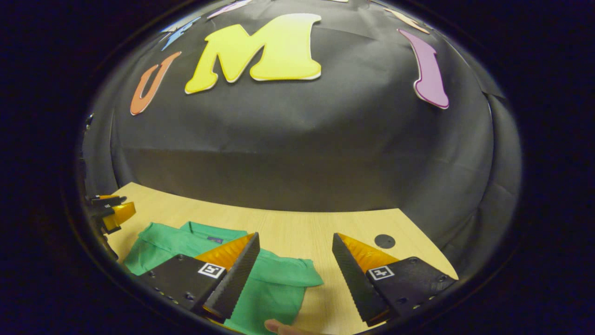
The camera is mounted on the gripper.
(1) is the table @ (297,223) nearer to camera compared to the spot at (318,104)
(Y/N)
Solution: N
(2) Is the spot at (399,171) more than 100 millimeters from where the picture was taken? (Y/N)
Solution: Y
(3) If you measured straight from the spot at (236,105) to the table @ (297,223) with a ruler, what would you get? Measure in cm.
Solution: 33.1
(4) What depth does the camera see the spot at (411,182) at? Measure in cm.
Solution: 32.6
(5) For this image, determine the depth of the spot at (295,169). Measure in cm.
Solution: 31.2
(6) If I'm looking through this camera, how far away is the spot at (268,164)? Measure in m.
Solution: 0.306
